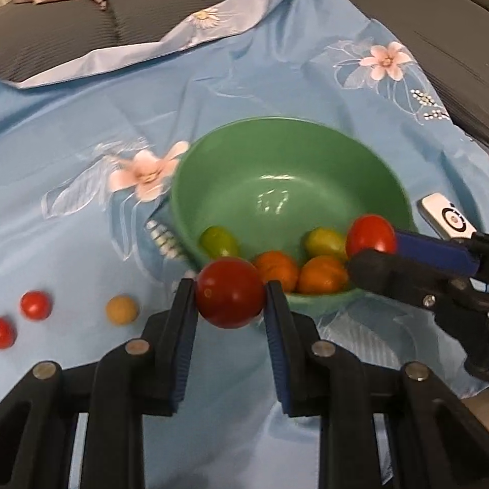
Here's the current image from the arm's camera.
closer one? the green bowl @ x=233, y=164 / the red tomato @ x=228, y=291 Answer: The red tomato.
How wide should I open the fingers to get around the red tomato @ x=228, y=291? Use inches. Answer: 1.0 inches.
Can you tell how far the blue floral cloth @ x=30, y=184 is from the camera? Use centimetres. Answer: 33.2 centimetres.
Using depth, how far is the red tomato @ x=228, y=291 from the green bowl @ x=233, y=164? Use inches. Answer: 9.1 inches.
